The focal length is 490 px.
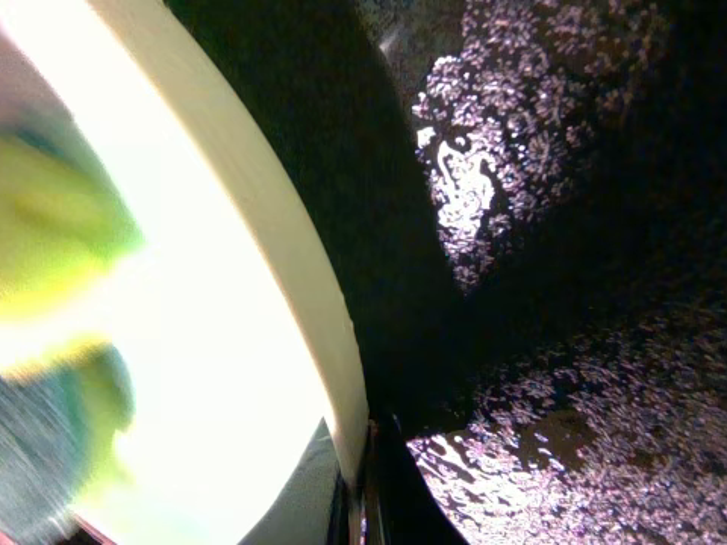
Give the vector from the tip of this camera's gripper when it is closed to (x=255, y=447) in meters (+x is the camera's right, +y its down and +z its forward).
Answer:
(-0.023, 0.008, 0.023)

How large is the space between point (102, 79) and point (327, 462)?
78 mm

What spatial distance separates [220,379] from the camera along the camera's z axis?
113 millimetres

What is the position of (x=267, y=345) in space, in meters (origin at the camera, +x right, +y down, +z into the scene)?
(-0.020, 0.015, 0.099)

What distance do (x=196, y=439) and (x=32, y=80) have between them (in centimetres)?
9.3

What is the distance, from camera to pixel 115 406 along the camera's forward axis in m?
0.134

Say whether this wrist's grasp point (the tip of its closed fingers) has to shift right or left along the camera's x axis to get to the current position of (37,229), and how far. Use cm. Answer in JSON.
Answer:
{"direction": "left", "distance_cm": 6.3}

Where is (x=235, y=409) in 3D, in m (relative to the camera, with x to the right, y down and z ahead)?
(-0.030, 0.033, 0.116)

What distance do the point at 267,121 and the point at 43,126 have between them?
0.054 meters

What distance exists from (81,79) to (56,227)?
30 millimetres

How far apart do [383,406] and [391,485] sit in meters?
0.036

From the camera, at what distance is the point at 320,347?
7.4cm

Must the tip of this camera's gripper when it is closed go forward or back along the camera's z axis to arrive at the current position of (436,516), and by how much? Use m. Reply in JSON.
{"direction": "back", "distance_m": 0.034}

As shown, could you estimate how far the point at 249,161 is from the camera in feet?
0.232

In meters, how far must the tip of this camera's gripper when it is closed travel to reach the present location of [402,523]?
0.036

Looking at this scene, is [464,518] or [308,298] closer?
[308,298]

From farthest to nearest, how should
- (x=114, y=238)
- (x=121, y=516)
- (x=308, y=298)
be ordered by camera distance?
(x=121, y=516), (x=114, y=238), (x=308, y=298)

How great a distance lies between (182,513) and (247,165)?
12.3 cm

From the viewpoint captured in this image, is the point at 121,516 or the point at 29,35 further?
the point at 121,516

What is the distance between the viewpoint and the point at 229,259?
93mm

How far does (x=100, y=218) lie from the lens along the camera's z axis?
0.100 m

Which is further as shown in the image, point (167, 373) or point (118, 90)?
point (167, 373)

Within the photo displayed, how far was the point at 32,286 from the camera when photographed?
0.097 meters

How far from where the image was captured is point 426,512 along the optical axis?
0.061 metres

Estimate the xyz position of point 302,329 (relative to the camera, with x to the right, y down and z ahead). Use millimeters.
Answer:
(-9, 8, 72)

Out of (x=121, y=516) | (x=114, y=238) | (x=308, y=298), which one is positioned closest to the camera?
(x=308, y=298)

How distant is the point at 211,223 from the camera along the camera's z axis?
0.298ft
